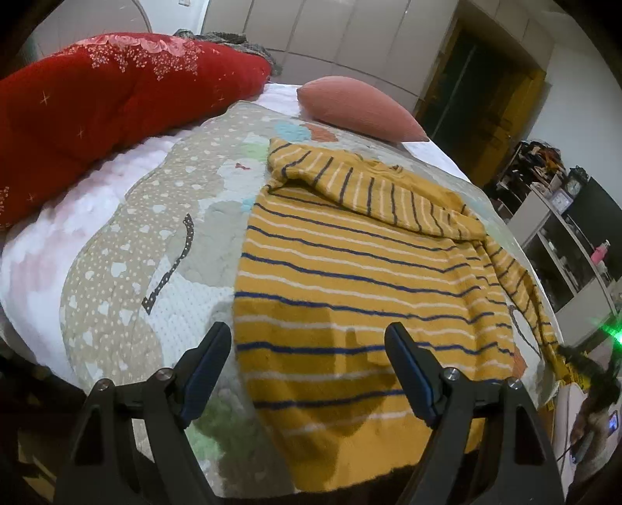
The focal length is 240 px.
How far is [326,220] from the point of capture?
295 millimetres

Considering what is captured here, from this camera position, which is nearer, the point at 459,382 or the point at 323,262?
the point at 459,382

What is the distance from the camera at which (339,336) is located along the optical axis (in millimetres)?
181

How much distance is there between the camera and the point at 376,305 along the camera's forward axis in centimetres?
22.0

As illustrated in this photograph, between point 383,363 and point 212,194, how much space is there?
268mm

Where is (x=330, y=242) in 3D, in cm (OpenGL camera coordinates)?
(2.6, 2.1, -26.9)

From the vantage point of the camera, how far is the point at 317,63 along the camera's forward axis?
61.48 inches

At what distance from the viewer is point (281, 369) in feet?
0.499

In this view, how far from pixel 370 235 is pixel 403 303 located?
103mm

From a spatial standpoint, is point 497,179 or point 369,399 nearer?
point 369,399

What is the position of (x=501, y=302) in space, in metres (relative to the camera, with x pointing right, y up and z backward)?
(0.300, -0.064, -0.278)

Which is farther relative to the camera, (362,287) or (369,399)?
(362,287)

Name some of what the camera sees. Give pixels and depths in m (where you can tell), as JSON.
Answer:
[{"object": "red duvet", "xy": [97, 97]}, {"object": "patterned quilt", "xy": [156, 233], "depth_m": 0.210}, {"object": "pink pillow", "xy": [358, 109], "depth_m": 0.574}, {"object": "small mustard-yellow sweater", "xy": [350, 272], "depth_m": 0.243}]

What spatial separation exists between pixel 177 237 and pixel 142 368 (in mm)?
131

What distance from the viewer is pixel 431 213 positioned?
36.7 centimetres

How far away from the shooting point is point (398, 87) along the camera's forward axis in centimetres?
165.6

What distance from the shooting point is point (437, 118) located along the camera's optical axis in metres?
2.429

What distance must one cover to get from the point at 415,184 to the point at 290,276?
0.372 metres
